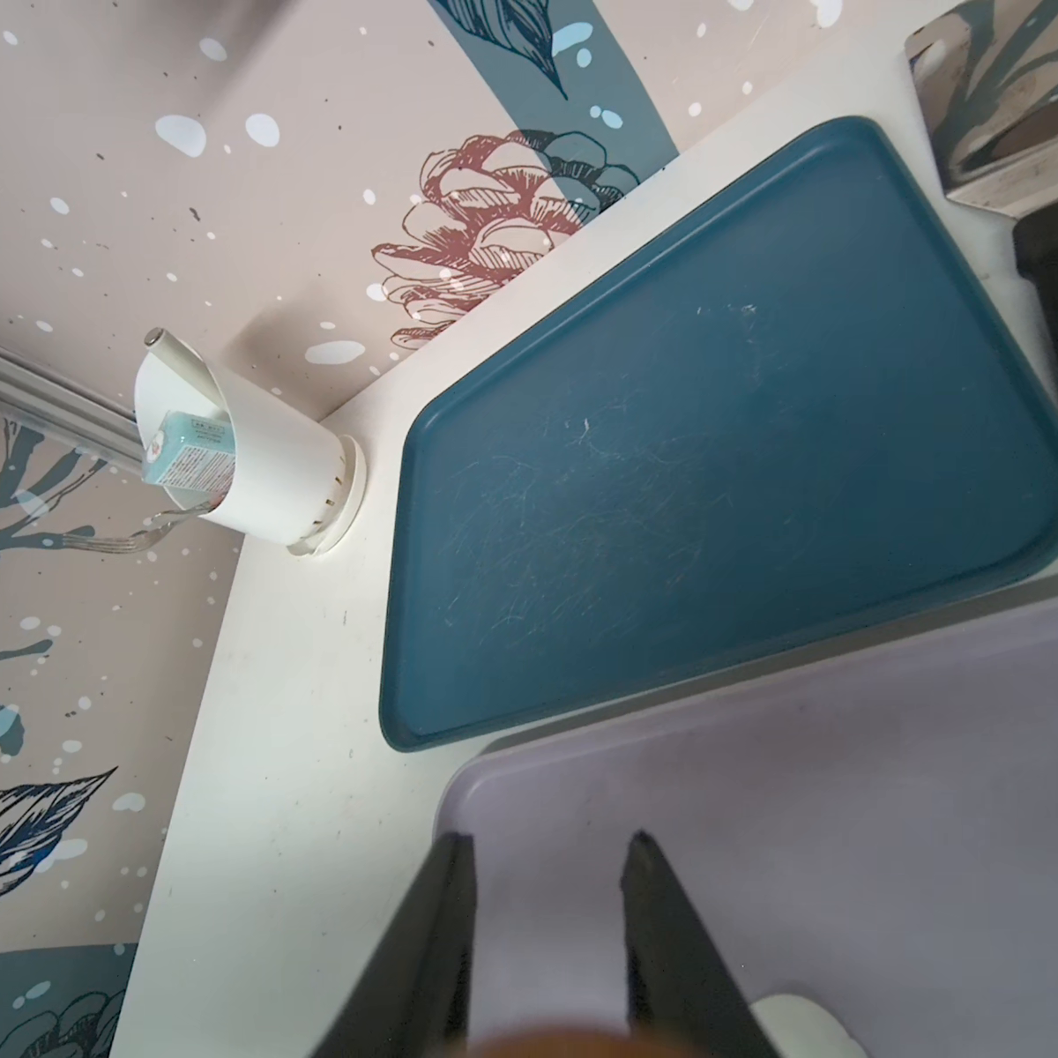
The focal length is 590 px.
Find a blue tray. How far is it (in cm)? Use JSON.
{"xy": [764, 453], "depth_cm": 29.2}
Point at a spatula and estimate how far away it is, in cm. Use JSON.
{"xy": [1017, 108], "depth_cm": 27.7}
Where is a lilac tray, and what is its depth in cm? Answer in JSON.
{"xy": [1029, 831], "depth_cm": 18.6}
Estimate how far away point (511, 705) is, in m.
0.34
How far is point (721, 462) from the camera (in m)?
0.31
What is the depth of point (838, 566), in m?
0.25
